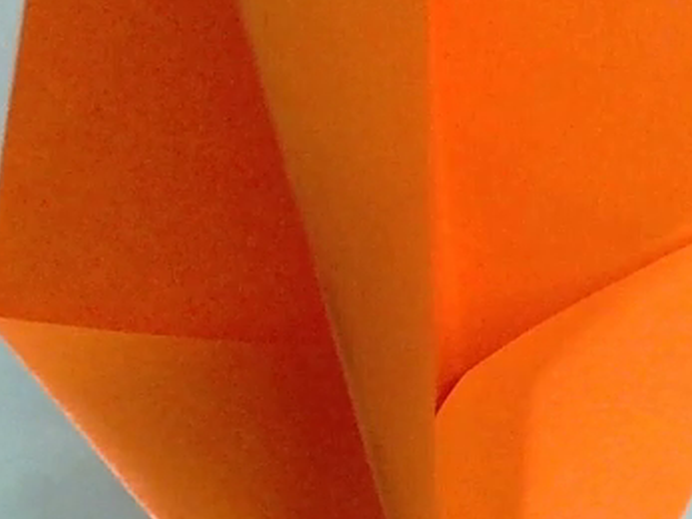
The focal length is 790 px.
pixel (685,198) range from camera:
9.5 centimeters
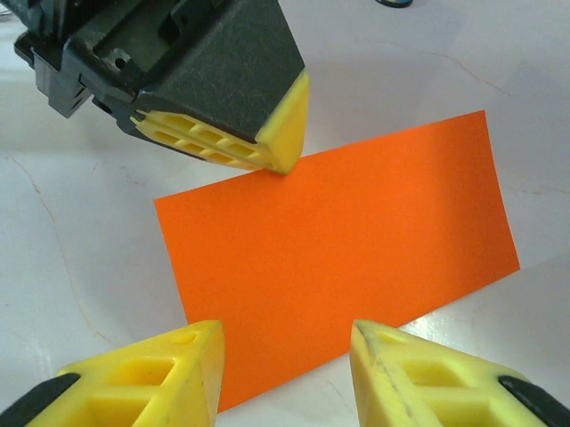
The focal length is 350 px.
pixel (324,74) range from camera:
29.9 centimeters
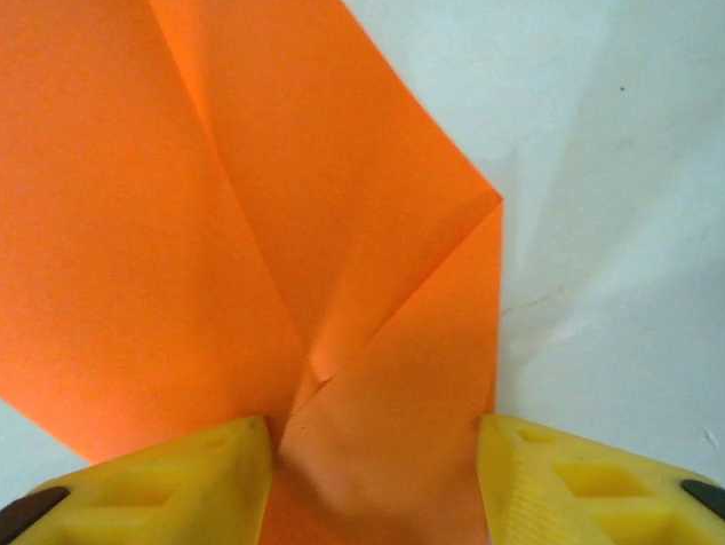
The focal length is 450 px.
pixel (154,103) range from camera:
8.3 centimeters
